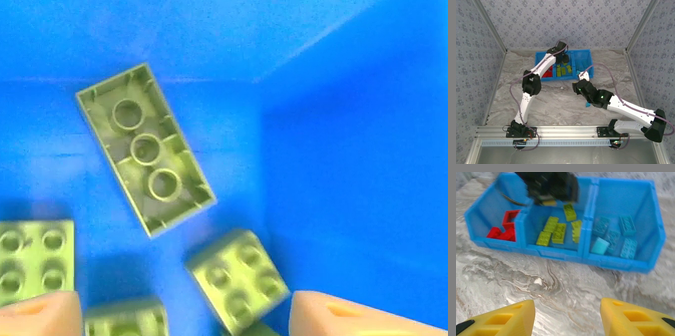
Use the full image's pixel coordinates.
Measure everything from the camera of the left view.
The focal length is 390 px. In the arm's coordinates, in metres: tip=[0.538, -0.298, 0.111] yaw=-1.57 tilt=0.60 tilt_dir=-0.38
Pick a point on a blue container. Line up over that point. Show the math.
Blue container: pixel (356, 125)
Going straight down, the gripper lands at: (138, 263)
Error right in the picture ~ 0.067 m
Error up in the picture ~ 0.053 m
Picture right, in the arm's axes = (cos(yaw), sin(yaw)) = (cos(-1.57), sin(-1.57)) = (0.001, -1.000)
Picture up, in the arm's axes = (-sin(yaw), cos(yaw)) = (1.000, 0.001)
Move = error right * picture right + error up * picture up = 0.067 * (0.001, -1.000) + 0.053 * (1.000, 0.001) = (0.053, -0.067) m
Goal = tip + move = (0.538, -0.298) + (0.053, -0.067) = (0.591, -0.365) m
Length of the move = sqrt(0.053**2 + (-0.067)**2) = 0.085 m
Already lined up (within 0.02 m)? 0.085 >= 0.02, so no
